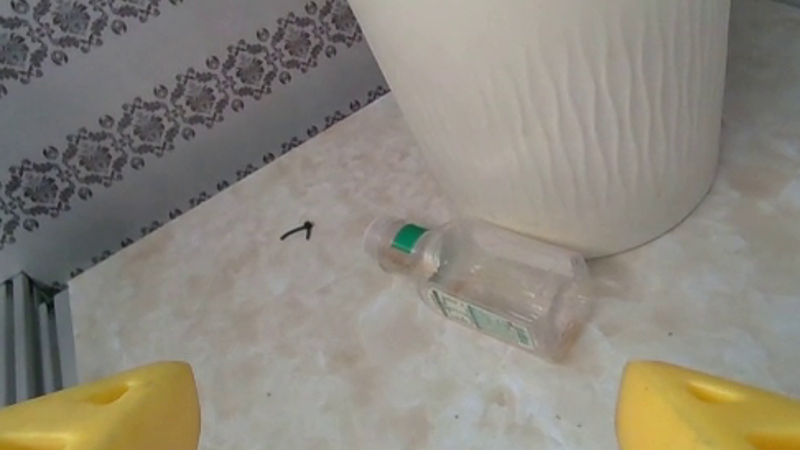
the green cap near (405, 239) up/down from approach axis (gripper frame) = 7.2 in down
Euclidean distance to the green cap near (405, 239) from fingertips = 14.3 in
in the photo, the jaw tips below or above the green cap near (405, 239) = below
